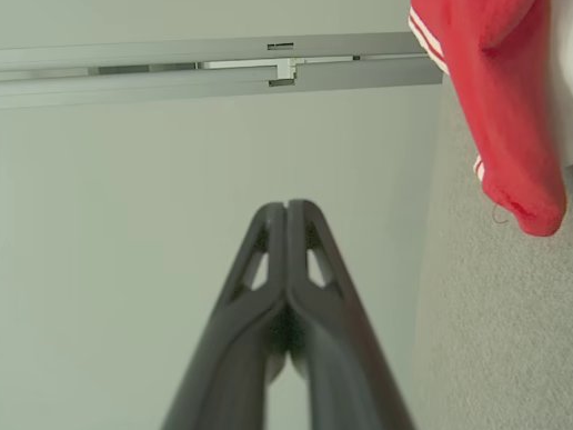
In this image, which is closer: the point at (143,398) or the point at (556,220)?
In this photo, of the point at (143,398) and the point at (556,220), the one closer to the camera is the point at (556,220).
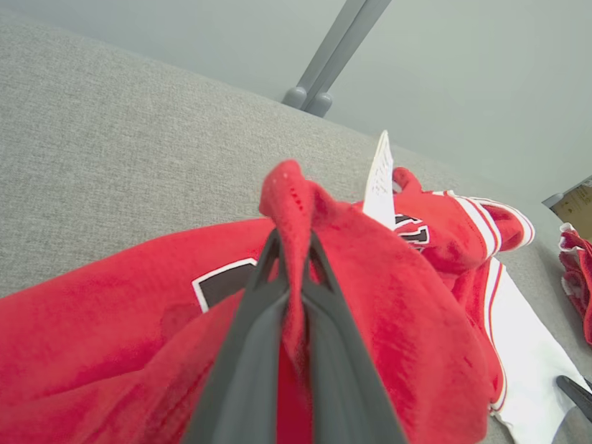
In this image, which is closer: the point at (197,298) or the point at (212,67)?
In this photo, of the point at (197,298) and the point at (212,67), the one closer to the camera is the point at (197,298).
